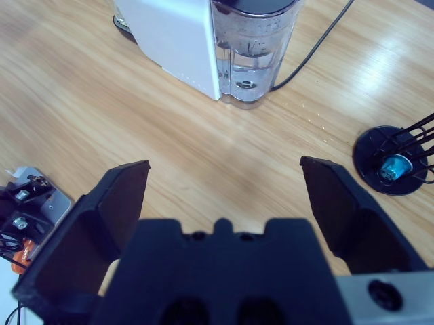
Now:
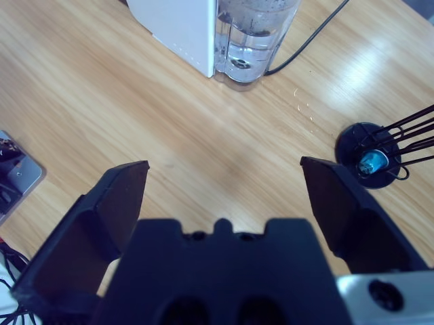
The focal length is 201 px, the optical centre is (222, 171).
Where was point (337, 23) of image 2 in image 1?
[340, 29]
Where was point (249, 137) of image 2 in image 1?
[260, 153]
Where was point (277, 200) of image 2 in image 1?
[295, 214]
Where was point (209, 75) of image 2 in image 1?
[216, 98]
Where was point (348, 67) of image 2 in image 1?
[358, 71]
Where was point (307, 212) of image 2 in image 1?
hidden
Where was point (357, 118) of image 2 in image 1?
[373, 122]
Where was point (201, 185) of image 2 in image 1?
[216, 204]
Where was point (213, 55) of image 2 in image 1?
[217, 80]
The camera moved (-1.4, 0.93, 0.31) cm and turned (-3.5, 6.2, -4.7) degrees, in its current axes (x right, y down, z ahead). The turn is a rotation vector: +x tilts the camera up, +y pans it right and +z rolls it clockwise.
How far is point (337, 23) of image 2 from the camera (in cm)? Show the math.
In image 1: (340, 29)
Lens distortion: small
Corrected for the turn = (340, 29) rotated by (3.5, -6.2, 4.7) degrees = (328, 28)
Disparity in x = 328 − 337 = -9 px, too small to triangulate
Estimated depth ≈ 37.3 cm
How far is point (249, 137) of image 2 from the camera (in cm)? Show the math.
In image 1: (260, 153)
Lens distortion: small
Corrected for the turn = (260, 153) rotated by (3.5, -6.2, 4.7) degrees = (240, 143)
Disparity in x = 240 − 249 = -9 px, too small to triangulate
Estimated depth ≈ 32.3 cm
